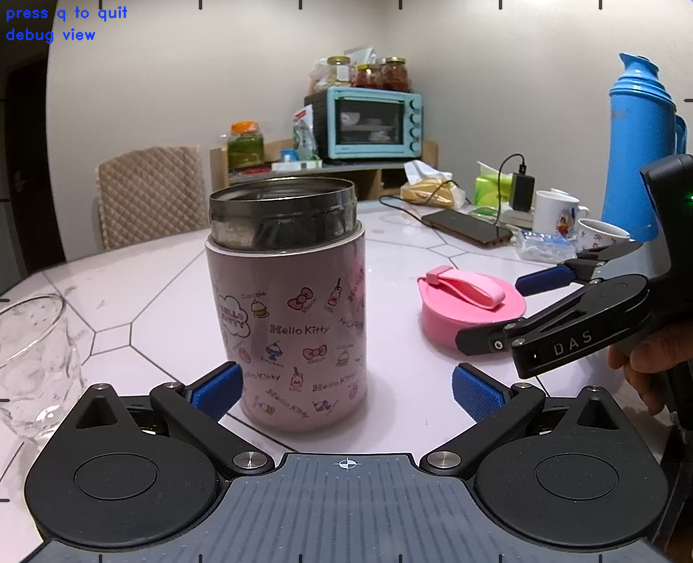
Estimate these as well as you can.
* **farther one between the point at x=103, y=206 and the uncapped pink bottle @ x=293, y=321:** the point at x=103, y=206
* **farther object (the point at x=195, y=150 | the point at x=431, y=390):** the point at x=195, y=150
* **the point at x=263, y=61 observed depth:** 44.4 inches
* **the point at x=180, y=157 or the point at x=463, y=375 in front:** the point at x=463, y=375
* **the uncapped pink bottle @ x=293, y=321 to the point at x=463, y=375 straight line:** 2.9 inches
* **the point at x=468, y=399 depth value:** 4.6 inches
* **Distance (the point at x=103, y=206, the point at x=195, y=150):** 15.6 inches
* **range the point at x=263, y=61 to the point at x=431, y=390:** 55.8 inches
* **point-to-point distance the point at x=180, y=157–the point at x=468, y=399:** 48.0 inches
